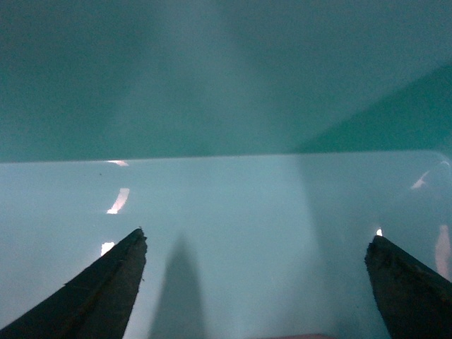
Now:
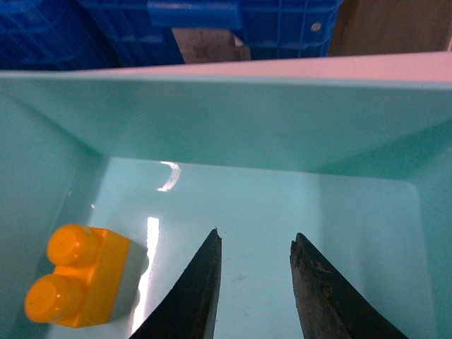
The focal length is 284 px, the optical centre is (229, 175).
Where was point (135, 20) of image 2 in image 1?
out of view
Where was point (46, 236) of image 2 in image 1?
out of view
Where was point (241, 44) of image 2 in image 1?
out of view
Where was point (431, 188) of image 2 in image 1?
out of view
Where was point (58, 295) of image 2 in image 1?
out of view
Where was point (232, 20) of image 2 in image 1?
out of view
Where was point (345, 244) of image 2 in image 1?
[358, 230]
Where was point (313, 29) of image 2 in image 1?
out of view
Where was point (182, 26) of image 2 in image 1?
out of view
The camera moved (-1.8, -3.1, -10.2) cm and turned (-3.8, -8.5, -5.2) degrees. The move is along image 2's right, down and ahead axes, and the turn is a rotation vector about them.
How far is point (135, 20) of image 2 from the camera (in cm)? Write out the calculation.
In image 1: out of view, so can't triangulate
Depth ≈ 34.8 cm
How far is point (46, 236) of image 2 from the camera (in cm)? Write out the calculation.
In image 1: out of view, so can't triangulate
Depth ≈ 23.7 cm
